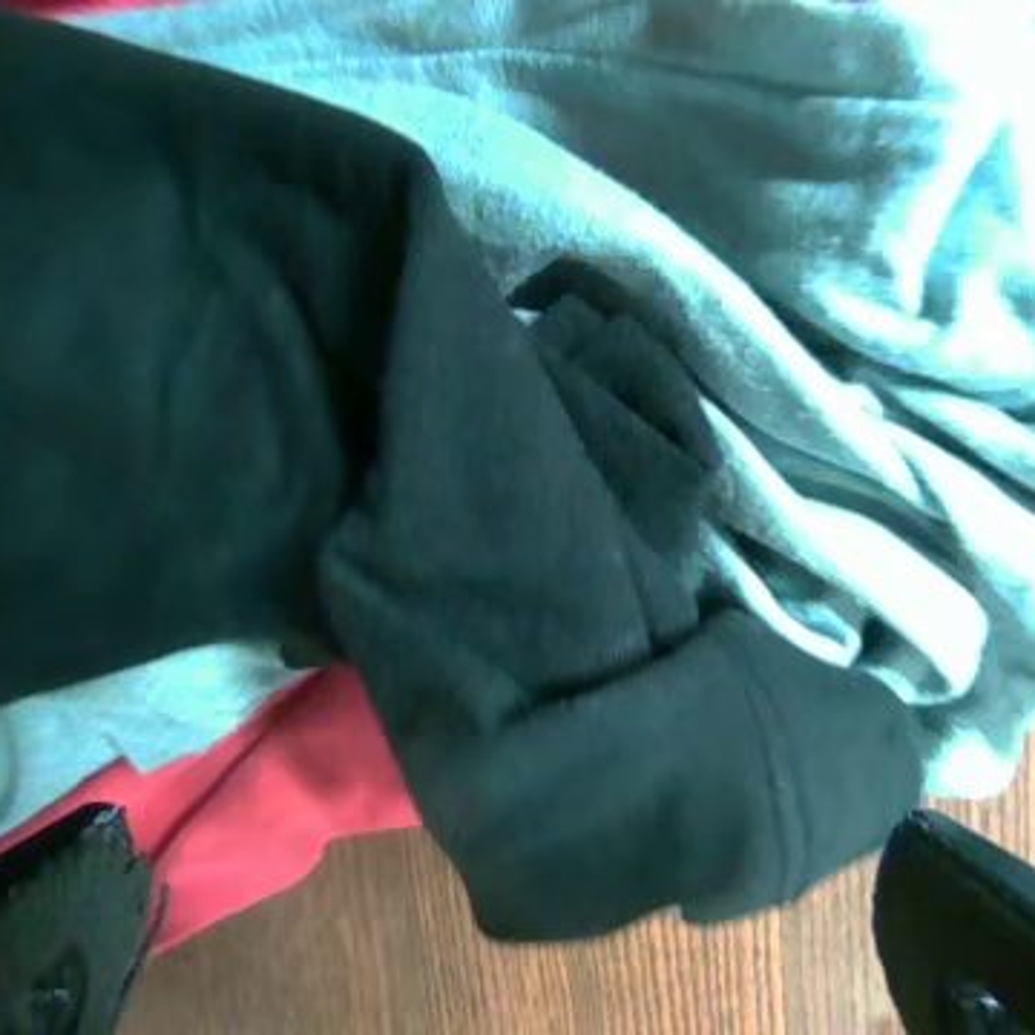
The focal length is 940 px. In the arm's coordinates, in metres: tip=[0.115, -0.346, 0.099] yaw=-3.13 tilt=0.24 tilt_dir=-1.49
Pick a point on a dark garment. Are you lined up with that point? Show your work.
Dark garment: at (84, 392)
Going straight down, the gripper lands at: (509, 761)
Gap right in the image ~ -0.066 m
Gap up in the image ~ 0.044 m
Image right, in the arm's axes = (cos(yaw), sin(yaw)) = (cos(-3.13), sin(-3.13)) = (-1.000, -0.012)
Image up, in the arm's axes = (-sin(yaw), cos(yaw)) = (0.012, -1.000)
Move = gap right * image right + gap up * image up = -0.066 * (-1.000, -0.012) + 0.044 * (0.012, -1.000) = (0.067, -0.043) m
Goal = tip + move = (0.115, -0.346) + (0.067, -0.043) = (0.182, -0.389) m
Length of the move = sqrt(0.067**2 + (-0.043)**2) = 0.080 m
Lined up (within 0.02 m)? 0.080 >= 0.02, so no
